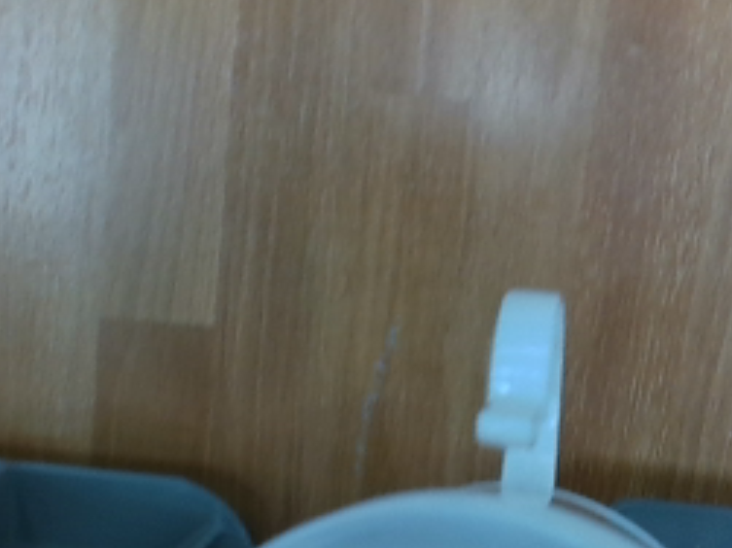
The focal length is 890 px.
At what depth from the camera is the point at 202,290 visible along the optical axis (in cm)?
20.8

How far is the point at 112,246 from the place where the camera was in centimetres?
20.7

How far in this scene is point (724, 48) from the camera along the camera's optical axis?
0.199 meters

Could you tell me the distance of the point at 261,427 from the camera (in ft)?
0.697

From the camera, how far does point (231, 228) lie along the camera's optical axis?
0.675ft

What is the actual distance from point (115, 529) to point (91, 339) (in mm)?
44

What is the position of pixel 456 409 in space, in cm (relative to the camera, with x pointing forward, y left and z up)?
(21.1, -2.1, -3.2)

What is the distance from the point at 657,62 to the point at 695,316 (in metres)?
0.058

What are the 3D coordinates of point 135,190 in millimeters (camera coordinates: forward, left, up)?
(205, 53, 19)

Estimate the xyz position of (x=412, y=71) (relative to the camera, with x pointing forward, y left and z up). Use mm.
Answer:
(200, -10, 45)

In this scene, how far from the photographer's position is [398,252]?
20.6cm

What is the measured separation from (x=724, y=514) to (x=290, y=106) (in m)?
0.129

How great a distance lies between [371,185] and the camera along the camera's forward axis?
20.4 centimetres

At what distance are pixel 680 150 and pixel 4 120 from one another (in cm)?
15.3

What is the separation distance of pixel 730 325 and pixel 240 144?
120mm

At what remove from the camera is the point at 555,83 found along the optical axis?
0.201m

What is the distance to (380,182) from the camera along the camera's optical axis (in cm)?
20.4

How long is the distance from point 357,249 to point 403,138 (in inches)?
1.08
